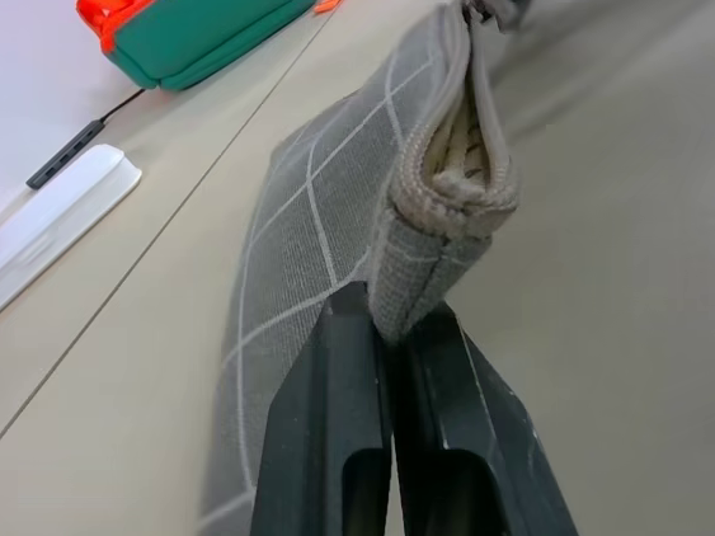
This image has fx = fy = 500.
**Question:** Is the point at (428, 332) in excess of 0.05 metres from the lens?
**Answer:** yep

